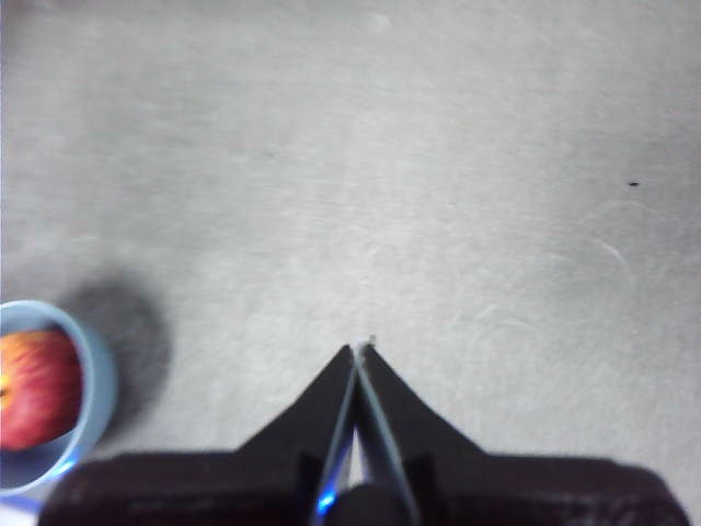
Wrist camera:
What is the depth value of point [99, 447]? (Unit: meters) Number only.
0.36
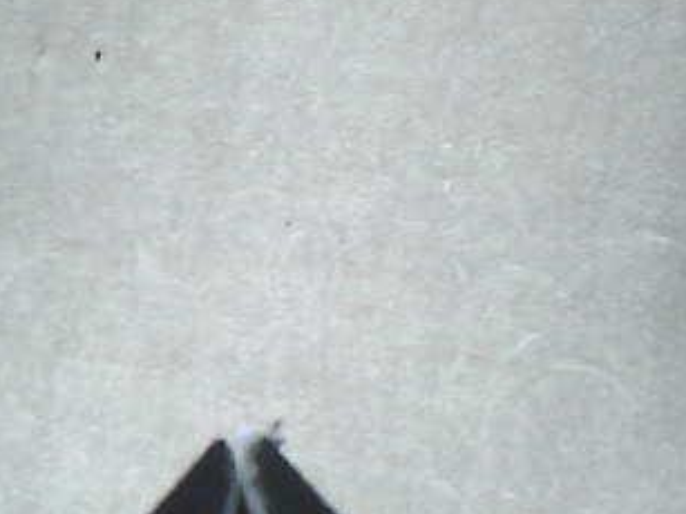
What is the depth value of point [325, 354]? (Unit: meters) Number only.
0.35
